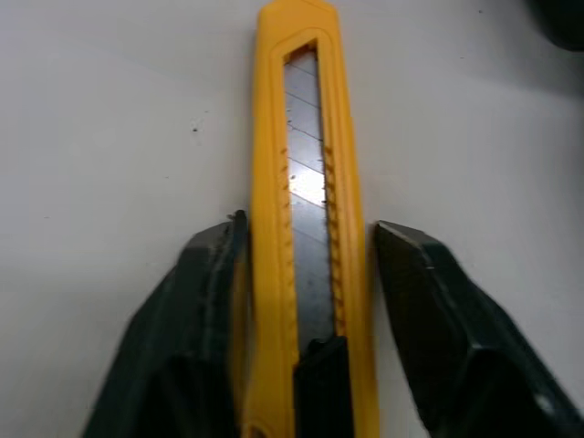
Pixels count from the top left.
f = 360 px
Judging by depth only, is point <307, 90> nearer to the viewer than point <322, 369>? True or false? Answer: false
I'd like to know which is nearer the camera: point <147, 318> or the knife at pixel <307, 182>. Reply in plain English. Answer: That's point <147, 318>.
Give me the direct distance from point <322, 369> to the knife at pixel <307, 182>. Reply in plain English. Answer: ~48 mm
distance camera point <292, 86>
Reply in plain English. Answer: 108 mm, roughly.
What's the distance to point <411, 123> from the camera position? Reply in plain English. Answer: About 103 mm.
Tell me the distance from the viewpoint to point <222, 126>. Reply in plain English. Answer: Roughly 104 mm from the viewpoint.
In three-dimensional space, how far apart are point <307, 90> and point <219, 198>? Reply in plain English. Answer: Somewhere around 42 mm.
How far back from the lens is point <219, 198>? Reply in plain English. Answer: I'd say 98 mm.
